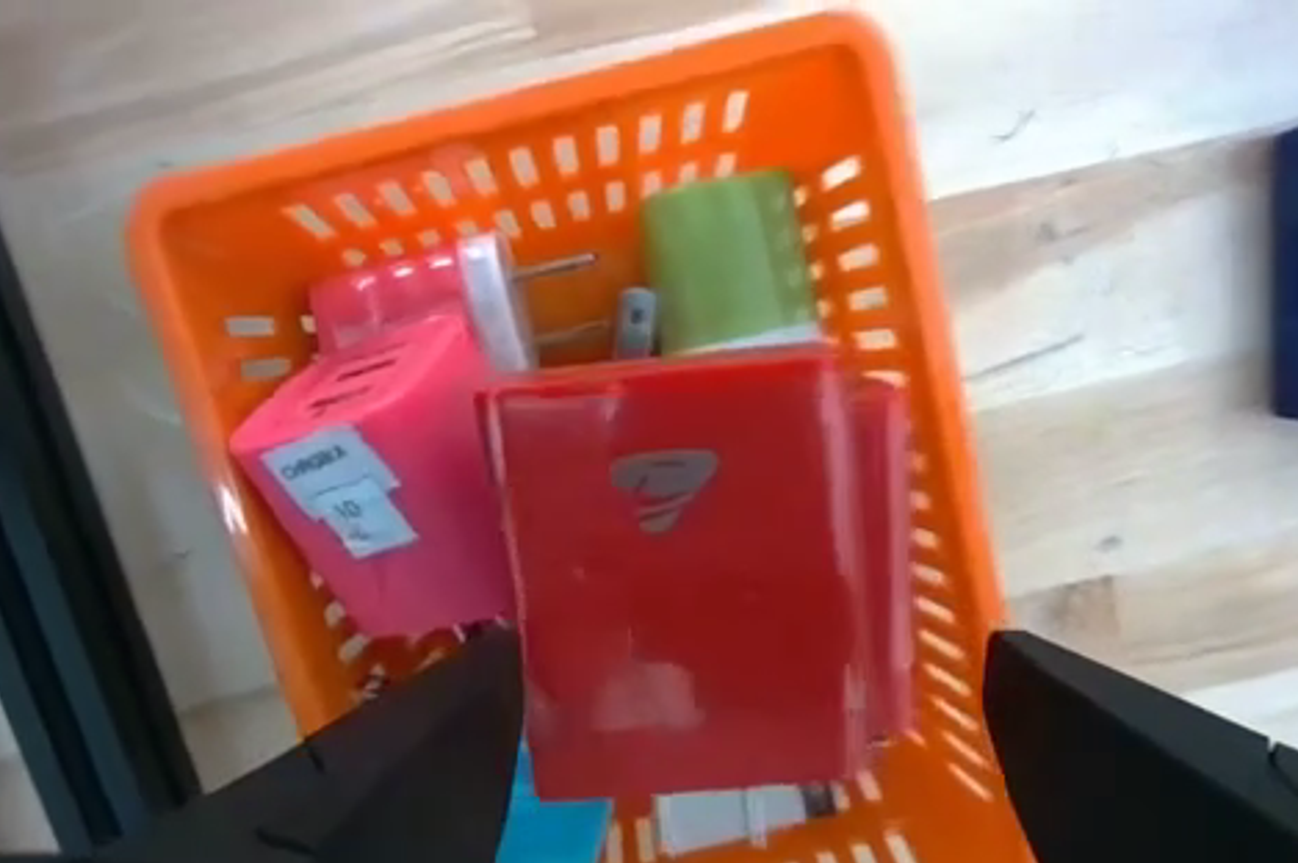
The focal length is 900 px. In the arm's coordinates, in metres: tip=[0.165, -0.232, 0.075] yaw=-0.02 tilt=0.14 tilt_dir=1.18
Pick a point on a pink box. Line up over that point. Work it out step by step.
Pink box: at (355, 482)
Spot straight below the gripper: (760, 654)
Offset right in the image ≈ -0.054 m
Offset up in the image ≈ 0.019 m
Image right, in the arm's axes = (cos(yaw), sin(yaw)) = (cos(-0.02), sin(-0.02)) = (1.000, -0.020)
Image up, in the arm's axes = (-sin(yaw), cos(yaw)) = (0.020, 1.000)
Move = offset right × image right + offset up × image up = -0.054 × (1.000, -0.020) + 0.019 × (0.020, 1.000) = (-0.054, 0.020) m
Target = tip + move = (0.165, -0.232) + (-0.054, 0.020) = (0.111, -0.212) m
Length of the move = √((-0.054)² + 0.020²) = 0.058 m
Lined up before moving (within 0.02 m)? 0.058 ≥ 0.02, so no
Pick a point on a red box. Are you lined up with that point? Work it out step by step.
Red box: at (687, 565)
Spot straight below the gripper: (760, 654)
Offset right in the image ≈ -0.009 m
Offset up in the image ≈ 0.012 m
Image right, in the arm's axes = (cos(yaw), sin(yaw)) = (cos(-0.02), sin(-0.02)) = (1.000, -0.020)
Image up, in the arm's axes = (-sin(yaw), cos(yaw)) = (0.020, 1.000)
Move = offset right × image right + offset up × image up = -0.009 × (1.000, -0.020) + 0.012 × (0.020, 1.000) = (-0.009, 0.012) m
Target = tip + move = (0.165, -0.232) + (-0.009, 0.012) = (0.156, -0.220) m
Length of the move = √((-0.009)² + 0.012²) = 0.015 m
Lined up (within 0.02 m)? 0.015 < 0.02, so yes
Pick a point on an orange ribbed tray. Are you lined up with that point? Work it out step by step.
Orange ribbed tray: at (931, 388)
Spot straight below the gripper: (760, 654)
Offset right in the image ≈ 0.027 m
Offset up in the image ≈ 0.031 m
Image right, in the arm's axes = (cos(yaw), sin(yaw)) = (cos(-0.02), sin(-0.02)) = (1.000, -0.020)
Image up, in the arm's axes = (-sin(yaw), cos(yaw)) = (0.020, 1.000)
Move = offset right × image right + offset up × image up = 0.027 × (1.000, -0.020) + 0.031 × (0.020, 1.000) = (0.028, 0.030) m
Target = tip + move = (0.165, -0.232) + (0.028, 0.030) = (0.193, -0.202) m
Length of the move = √(0.028² + 0.030²) = 0.041 m
Lined up (within 0.02 m)? 0.041 ≥ 0.02, so no
